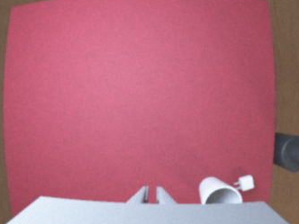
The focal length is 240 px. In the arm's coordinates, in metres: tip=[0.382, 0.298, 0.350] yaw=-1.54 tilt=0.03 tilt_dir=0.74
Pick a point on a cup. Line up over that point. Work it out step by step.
Cup: pixel (219, 193)
Going straight down, the gripper lands at: (157, 137)
Gap right in the picture ≈ 0.149 m
Gap up in the picture ≈ -0.130 m
Picture right, in the arm's axes = (cos(yaw), sin(yaw)) = (cos(-1.54), sin(-1.54)) = (0.031, -1.000)
Picture up, in the arm's axes = (-sin(yaw), cos(yaw)) = (1.000, 0.031)
Move = gap right × picture right + gap up × picture up = 0.149 × (0.031, -1.000) + (-0.130) × (1.000, 0.031) = (-0.125, -0.153) m
New position = tip + move = (0.382, 0.298) + (-0.125, -0.153) = (0.257, 0.145) m
Length of the move = √((-0.125)² + (-0.153)²) = 0.198 m
Lined up before moving (within 0.02 m)? 0.198 ≥ 0.02, so no
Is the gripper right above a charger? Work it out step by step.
Charger: pixel (245, 183)
Going straight down, the gripper lands at: (157, 137)
Gap right in the picture ≈ 0.206 m
Gap up in the picture ≈ -0.098 m
Picture right, in the arm's axes = (cos(yaw), sin(yaw)) = (cos(-1.54), sin(-1.54)) = (0.031, -1.000)
Picture up, in the arm's axes = (-sin(yaw), cos(yaw)) = (1.000, 0.031)
Move = gap right × picture right + gap up × picture up = 0.206 × (0.031, -1.000) + (-0.098) × (1.000, 0.031) = (-0.092, -0.209) m
New position = tip + move = (0.382, 0.298) + (-0.092, -0.209) = (0.290, 0.089) m
Length of the move = √((-0.092)² + (-0.209)²) = 0.228 m
Lined up (within 0.02 m)? 0.228 ≥ 0.02, so no
